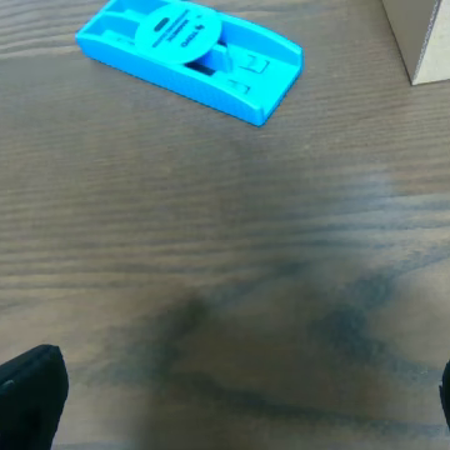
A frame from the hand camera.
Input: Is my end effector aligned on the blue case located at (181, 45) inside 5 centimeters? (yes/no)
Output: no
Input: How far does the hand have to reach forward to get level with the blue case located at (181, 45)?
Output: 18.7 centimeters forward.
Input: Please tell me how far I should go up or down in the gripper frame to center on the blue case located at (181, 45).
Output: 6.2 centimeters up.
